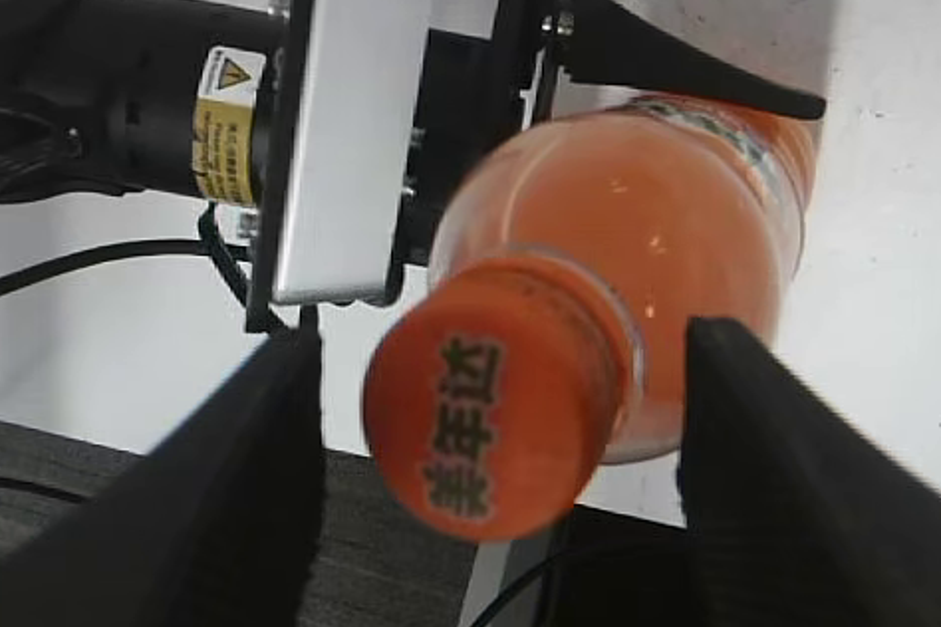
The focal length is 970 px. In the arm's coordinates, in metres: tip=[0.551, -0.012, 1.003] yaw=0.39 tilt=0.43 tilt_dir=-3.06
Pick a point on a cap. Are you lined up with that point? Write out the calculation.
Cap: pixel (495, 421)
Spot straight below the gripper: (504, 391)
Error right in the picture ~ 0.003 m
Error up in the picture ~ 0.003 m
Picture right, in the arm's axes = (cos(yaw), sin(yaw)) = (cos(0.39), sin(0.39)) = (0.925, 0.380)
Picture up, in the arm's axes = (-sin(yaw), cos(yaw)) = (-0.380, 0.925)
Move = error right * picture right + error up * picture up = 0.003 * (0.925, 0.380) + 0.003 * (-0.380, 0.925) = (0.002, 0.004) m
Goal = tip + move = (0.551, -0.012) + (0.002, 0.004) = (0.553, -0.008) m
Length of the move = sqrt(0.002**2 + 0.004**2) = 0.004 m
Lined up (within 0.02 m)? 0.004 < 0.02, so yes
